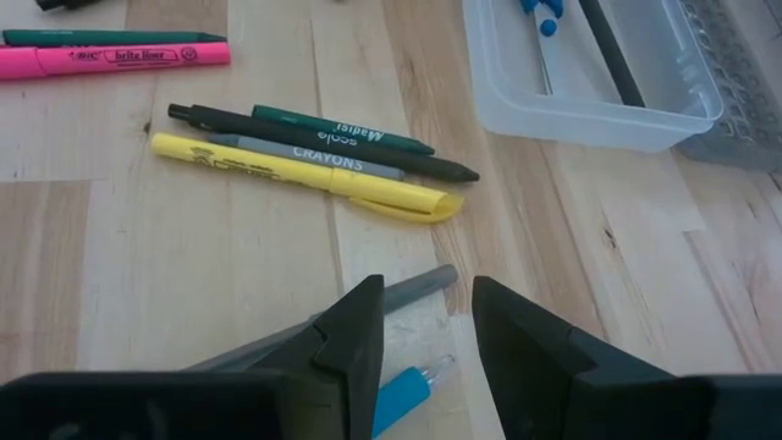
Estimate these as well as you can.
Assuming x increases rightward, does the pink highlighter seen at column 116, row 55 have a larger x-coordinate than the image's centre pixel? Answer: no
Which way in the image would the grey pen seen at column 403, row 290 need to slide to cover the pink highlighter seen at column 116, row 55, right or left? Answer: left
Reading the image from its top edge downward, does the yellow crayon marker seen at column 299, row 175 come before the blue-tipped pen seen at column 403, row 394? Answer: yes
